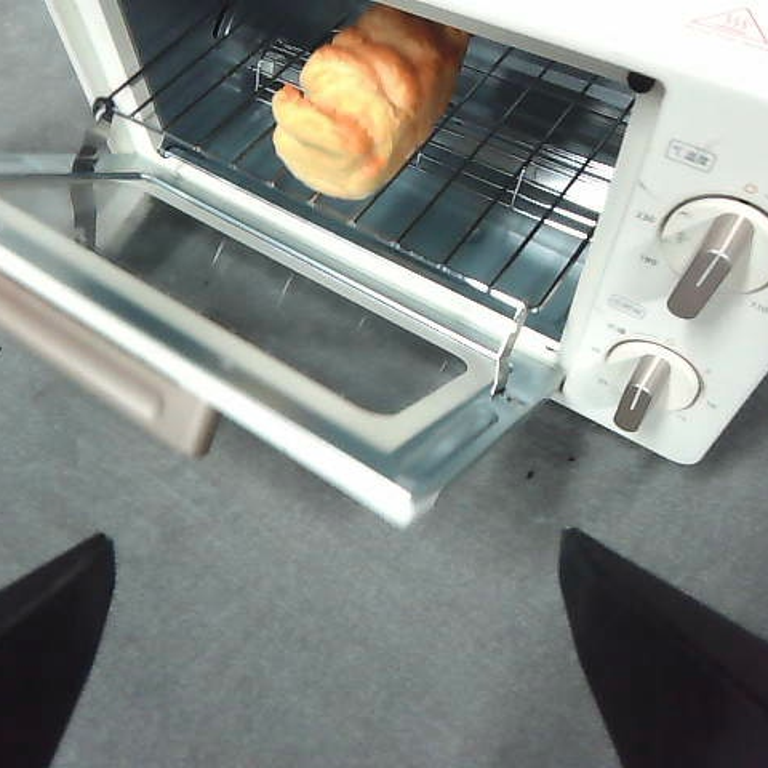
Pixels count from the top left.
| EE vertical move in image to aim at the bread seen at (364, 96) | up |
| the bread seen at (364, 96) horizontal offset from tool tip | 1 cm right |
| fingers to the bread seen at (364, 96) forward along the approach axis | 23 cm |
